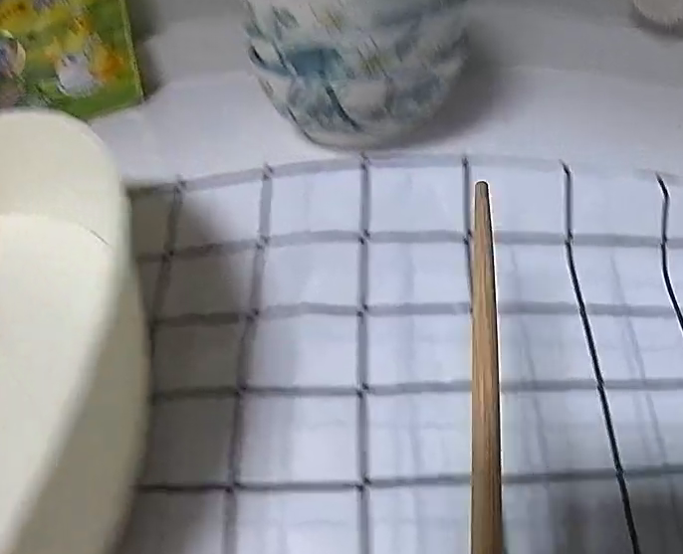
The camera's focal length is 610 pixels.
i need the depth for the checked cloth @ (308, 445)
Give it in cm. 21.8cm
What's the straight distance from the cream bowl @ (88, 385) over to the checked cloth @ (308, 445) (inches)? 3.7in
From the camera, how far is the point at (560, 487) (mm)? 197mm
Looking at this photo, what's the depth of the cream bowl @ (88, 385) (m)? 0.152m
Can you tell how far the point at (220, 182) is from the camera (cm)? 30.4cm
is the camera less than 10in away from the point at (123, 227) yep
